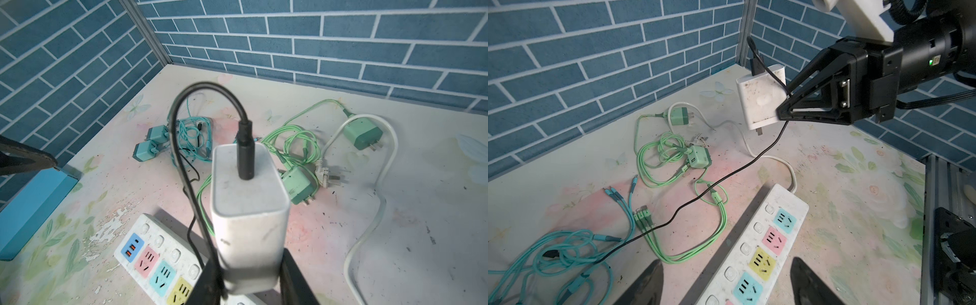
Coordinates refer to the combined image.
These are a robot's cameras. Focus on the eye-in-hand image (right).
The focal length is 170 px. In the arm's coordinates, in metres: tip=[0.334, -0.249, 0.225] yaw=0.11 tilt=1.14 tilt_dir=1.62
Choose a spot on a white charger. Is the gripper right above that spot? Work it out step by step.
White charger: at (760, 97)
Where the gripper would land: (707, 294)
Error right in the image ≈ 0.044 m
Error up in the image ≈ 0.164 m
Image right, in the arm's axes = (cos(yaw), sin(yaw)) = (cos(0.11), sin(0.11)) = (0.994, 0.110)
Image up, in the arm's axes = (-sin(yaw), cos(yaw)) = (-0.110, 0.994)
Move = error right × image right + error up × image up = 0.044 × (0.994, 0.110) + 0.164 × (-0.110, 0.994) = (0.026, 0.168) m
Target = tip + move = (0.334, -0.249) + (0.026, 0.168) = (0.360, -0.081) m
Length of the move = √(0.026² + 0.168²) = 0.170 m
Lined up (within 0.02 m)? 0.170 ≥ 0.02, so no
